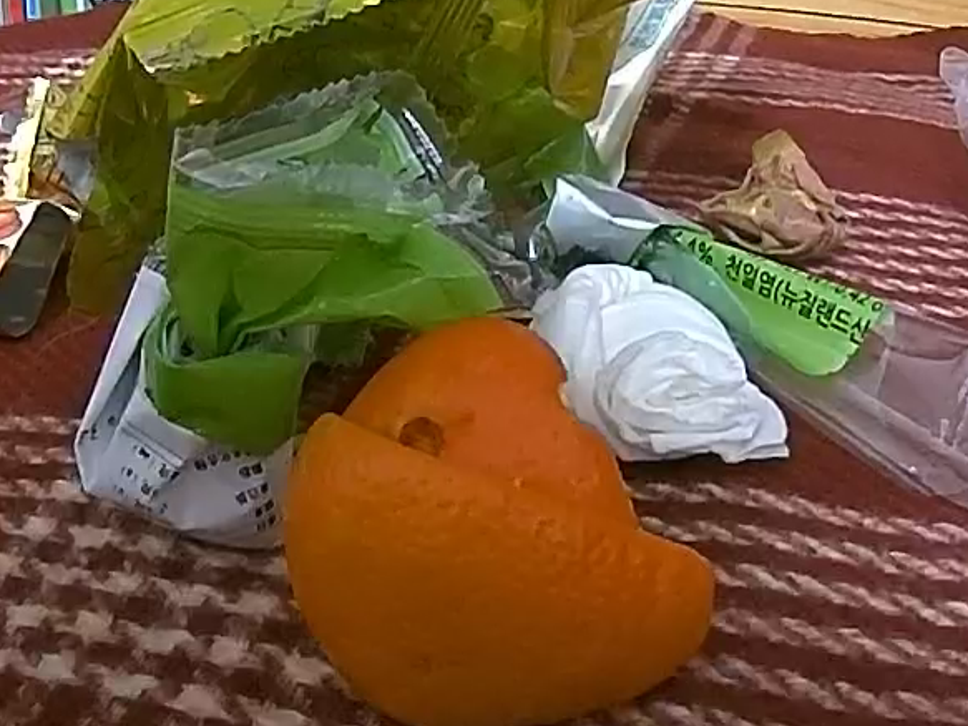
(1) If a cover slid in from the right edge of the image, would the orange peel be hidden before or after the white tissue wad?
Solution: after
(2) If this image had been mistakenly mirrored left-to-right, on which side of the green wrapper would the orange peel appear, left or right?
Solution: left
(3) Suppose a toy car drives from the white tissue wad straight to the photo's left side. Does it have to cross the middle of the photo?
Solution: yes
